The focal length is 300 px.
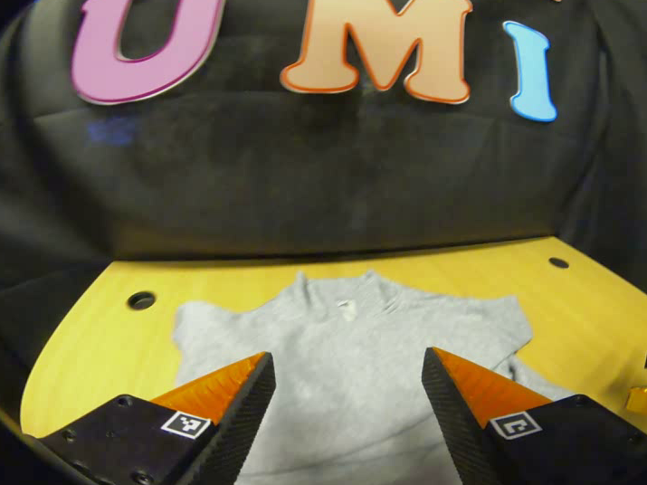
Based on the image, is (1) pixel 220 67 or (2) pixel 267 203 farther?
(2) pixel 267 203

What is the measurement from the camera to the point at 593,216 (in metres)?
0.51

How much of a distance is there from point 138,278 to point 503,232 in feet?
2.33

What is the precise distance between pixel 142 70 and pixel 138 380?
0.45 m

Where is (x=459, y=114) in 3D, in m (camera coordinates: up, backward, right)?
(0.244, -0.401, 0.222)

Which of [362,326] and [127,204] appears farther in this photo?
[127,204]

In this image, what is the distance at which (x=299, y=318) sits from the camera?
0.34 m

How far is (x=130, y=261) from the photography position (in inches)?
18.01

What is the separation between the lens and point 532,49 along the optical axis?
0.35 meters

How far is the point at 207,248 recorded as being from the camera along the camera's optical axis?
0.45 meters

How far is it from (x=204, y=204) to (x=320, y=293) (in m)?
0.23

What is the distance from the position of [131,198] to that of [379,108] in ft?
1.36

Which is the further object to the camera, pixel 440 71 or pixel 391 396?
pixel 440 71

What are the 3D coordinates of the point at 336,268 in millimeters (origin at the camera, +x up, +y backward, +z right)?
(-49, -478, 21)

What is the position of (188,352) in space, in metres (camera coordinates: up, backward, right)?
(-0.138, -0.276, -0.152)

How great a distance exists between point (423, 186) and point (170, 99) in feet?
1.40

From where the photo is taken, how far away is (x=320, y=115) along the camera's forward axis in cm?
37.4

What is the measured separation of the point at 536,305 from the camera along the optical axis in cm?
35.7

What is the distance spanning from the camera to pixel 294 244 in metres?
0.47

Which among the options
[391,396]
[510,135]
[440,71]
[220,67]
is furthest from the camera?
[510,135]

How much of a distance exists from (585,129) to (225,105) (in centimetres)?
78.0

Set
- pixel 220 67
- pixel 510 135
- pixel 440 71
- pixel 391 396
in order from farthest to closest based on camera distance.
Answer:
pixel 510 135, pixel 440 71, pixel 220 67, pixel 391 396

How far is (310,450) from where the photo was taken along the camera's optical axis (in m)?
0.18
